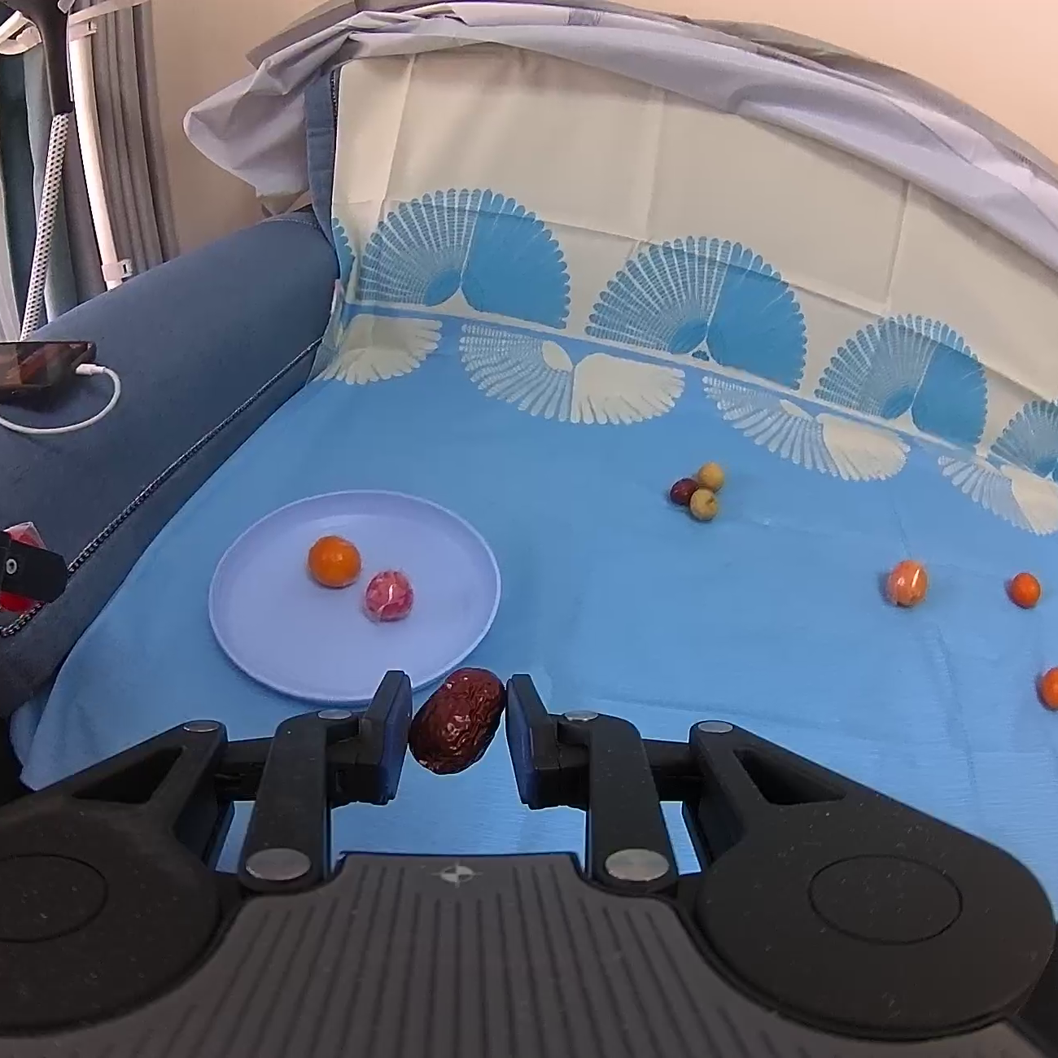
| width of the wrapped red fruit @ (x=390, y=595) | 0.03 metres |
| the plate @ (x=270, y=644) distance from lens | 0.39 metres |
